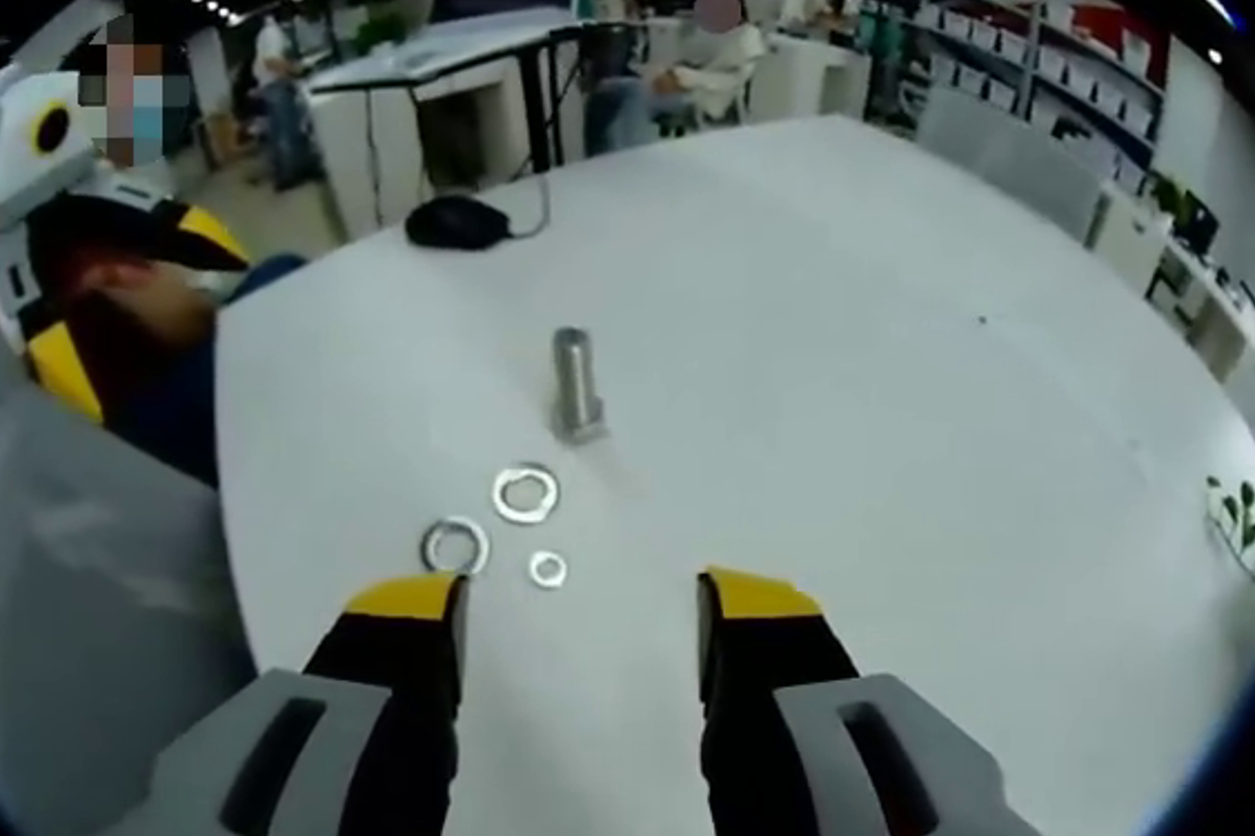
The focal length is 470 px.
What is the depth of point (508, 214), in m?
0.478
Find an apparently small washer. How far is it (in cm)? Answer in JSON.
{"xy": [455, 525], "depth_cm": 23.1}
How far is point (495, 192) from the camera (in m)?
0.526
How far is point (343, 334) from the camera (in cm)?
35.5
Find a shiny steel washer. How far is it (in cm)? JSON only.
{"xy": [526, 472], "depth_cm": 25.2}
